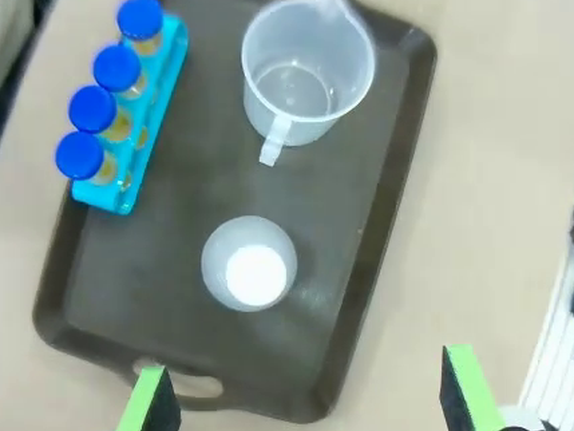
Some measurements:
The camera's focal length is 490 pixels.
1. Along the viewing direction, how far away is pixel x=352, y=304?
A) 62.3 cm
B) 88.8 cm
C) 43.7 cm
C
2. Depth of pixel x=118, y=336 from the viewer?
A) 42.5 cm
B) 84.9 cm
A
3. Say the depth of pixel x=135, y=341.
A) 22.6 cm
B) 42.6 cm
C) 12.0 cm
D) 6.4 cm
B
4. In this picture, how far from the camera is pixel x=558, y=71?
A) 76.8 cm
B) 48.8 cm
B
5. what is distance of pixel x=558, y=149 to the camera
A) 12.7 cm
B) 24.8 cm
C) 48.4 cm
C
6. What distance is pixel x=555, y=62 from the camera at?
A) 159.8 cm
B) 88.3 cm
C) 48.8 cm
D) 289.1 cm
C
7. Depth to pixel x=127, y=35, please.
A) 32.5 cm
B) 15.2 cm
C) 148.4 cm
D) 69.5 cm
A
